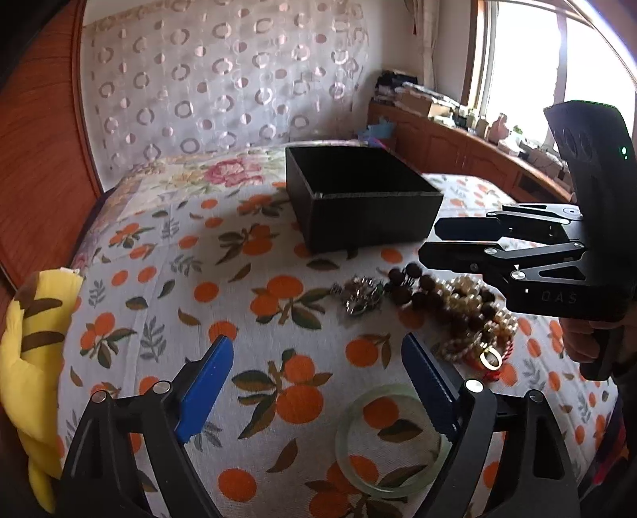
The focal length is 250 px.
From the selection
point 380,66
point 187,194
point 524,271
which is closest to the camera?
point 524,271

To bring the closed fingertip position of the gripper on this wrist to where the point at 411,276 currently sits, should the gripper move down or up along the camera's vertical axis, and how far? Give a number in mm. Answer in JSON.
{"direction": "up", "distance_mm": 31}

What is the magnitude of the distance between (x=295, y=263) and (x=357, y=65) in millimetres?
2221

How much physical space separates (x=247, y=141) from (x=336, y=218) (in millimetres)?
1974

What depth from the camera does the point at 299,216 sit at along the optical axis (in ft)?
0.768

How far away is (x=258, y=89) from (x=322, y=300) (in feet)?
6.541

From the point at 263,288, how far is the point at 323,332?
59 millimetres

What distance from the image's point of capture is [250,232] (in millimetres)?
230

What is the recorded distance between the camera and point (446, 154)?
132.5 centimetres

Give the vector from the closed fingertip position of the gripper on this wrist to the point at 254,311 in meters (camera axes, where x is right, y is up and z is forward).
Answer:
(-0.044, 0.006, 0.037)

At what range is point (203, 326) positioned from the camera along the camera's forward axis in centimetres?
15.6

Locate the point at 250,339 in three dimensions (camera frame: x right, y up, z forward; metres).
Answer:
(-0.045, -0.045, 0.153)

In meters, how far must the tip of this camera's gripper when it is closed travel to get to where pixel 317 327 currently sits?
0.032

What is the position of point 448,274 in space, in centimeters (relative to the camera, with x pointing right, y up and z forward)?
(12.2, -0.3, 20.5)

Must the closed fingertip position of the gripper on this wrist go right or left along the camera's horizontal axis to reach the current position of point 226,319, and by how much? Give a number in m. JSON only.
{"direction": "left", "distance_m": 0.064}

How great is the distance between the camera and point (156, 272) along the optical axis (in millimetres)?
187

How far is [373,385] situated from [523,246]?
30.2cm

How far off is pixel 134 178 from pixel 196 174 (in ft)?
1.119

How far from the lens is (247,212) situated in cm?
25.5

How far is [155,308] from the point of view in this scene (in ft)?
0.529

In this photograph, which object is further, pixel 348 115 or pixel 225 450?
pixel 348 115

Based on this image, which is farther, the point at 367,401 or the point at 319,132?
the point at 319,132

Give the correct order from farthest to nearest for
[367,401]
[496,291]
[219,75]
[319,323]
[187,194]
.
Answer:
1. [219,75]
2. [187,194]
3. [496,291]
4. [319,323]
5. [367,401]

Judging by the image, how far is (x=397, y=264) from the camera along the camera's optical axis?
21.0 cm

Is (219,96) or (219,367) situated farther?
(219,96)

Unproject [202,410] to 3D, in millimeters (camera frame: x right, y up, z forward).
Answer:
(-42, -51, 72)

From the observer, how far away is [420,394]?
0.275 ft
